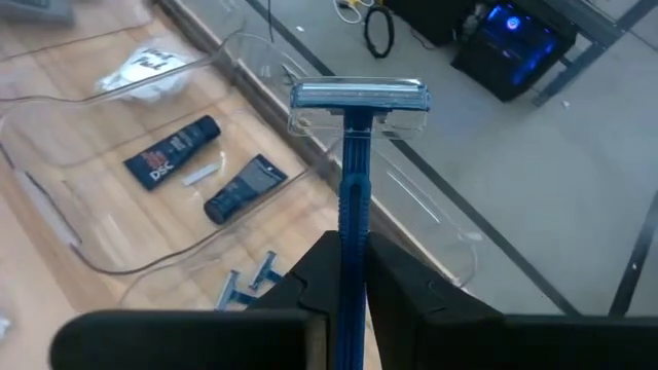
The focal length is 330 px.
Camera distance of the spot at (x=57, y=50) (cm)? -> The spot at (x=57, y=50) has a depth from the camera of 40.9 centimetres.
Looking at this photo, would you say the spot at (x=646, y=291) is nearer to the camera than the spot at (x=405, y=297)? Return a boolean. -> False
Tell me the distance from the viewpoint to the spot at (x=133, y=331). (in cm) -> The distance between the camera and the spot at (x=133, y=331) comes out to 3.3 centimetres.
Order the spot at (x=472, y=73) and the spot at (x=118, y=271) by distance to the camera: which is closest? -> Comparing how far the spot at (x=472, y=73) and the spot at (x=118, y=271) are from the camera, the nearer is the spot at (x=118, y=271).
